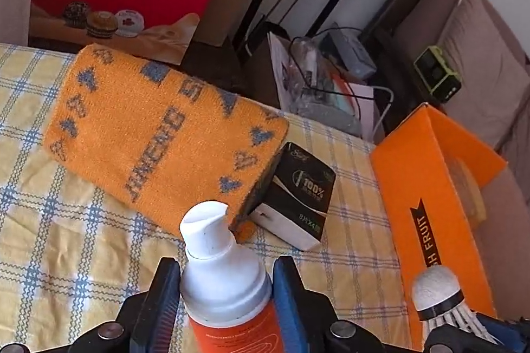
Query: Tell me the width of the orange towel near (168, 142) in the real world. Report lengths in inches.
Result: 3 inches
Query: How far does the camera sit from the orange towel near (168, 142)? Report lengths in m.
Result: 0.18 metres
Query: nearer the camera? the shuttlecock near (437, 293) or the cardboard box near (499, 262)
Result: the shuttlecock
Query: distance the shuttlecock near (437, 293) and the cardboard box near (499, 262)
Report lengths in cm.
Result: 37 centimetres
